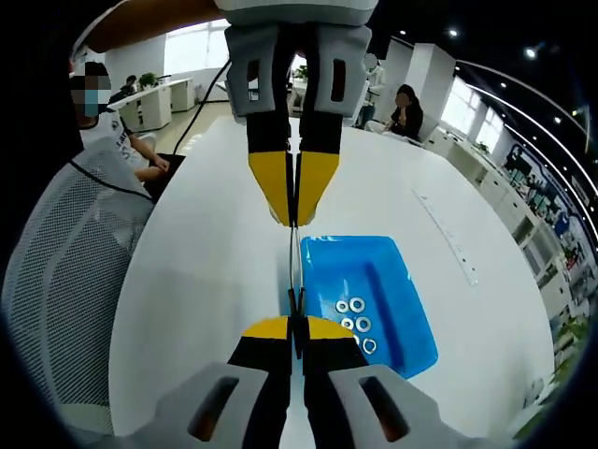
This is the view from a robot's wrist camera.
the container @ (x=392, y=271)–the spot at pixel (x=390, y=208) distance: 7.7 in
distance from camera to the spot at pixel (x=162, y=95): 79.9 in
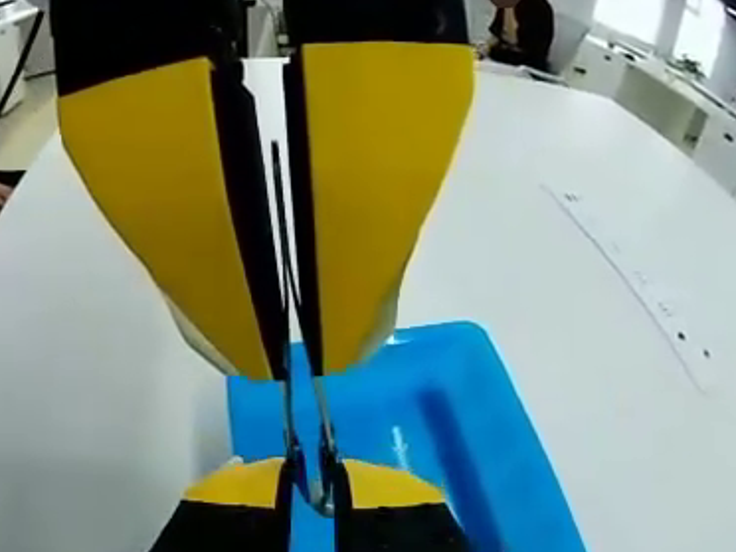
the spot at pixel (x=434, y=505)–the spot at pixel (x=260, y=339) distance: 2.2 in
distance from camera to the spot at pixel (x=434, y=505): 3.2 in
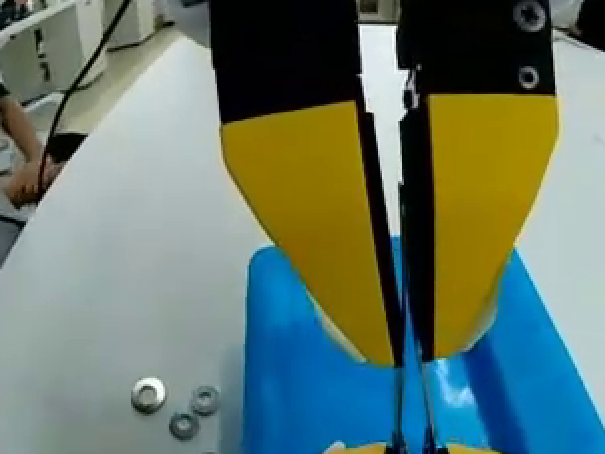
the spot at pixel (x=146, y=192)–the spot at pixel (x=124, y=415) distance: 7.6 in
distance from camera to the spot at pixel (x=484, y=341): 7.5 in
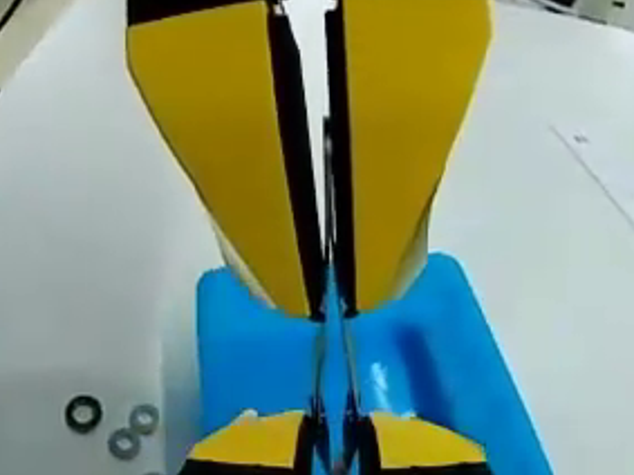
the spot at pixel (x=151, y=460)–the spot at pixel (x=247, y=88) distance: 7.3 in
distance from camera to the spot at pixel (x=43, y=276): 9.9 in
